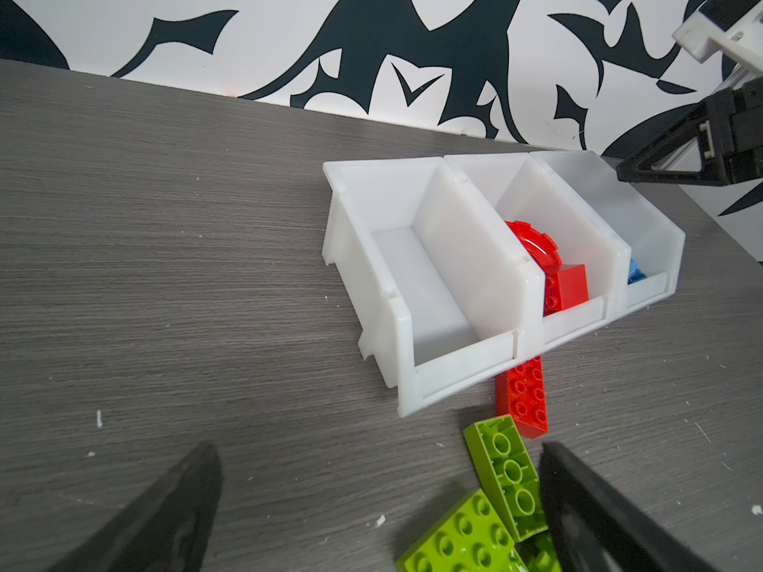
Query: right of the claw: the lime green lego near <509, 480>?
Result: yep
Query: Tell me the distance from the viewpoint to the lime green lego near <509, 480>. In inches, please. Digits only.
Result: 8.4
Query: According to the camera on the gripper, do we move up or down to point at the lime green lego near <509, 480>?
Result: down
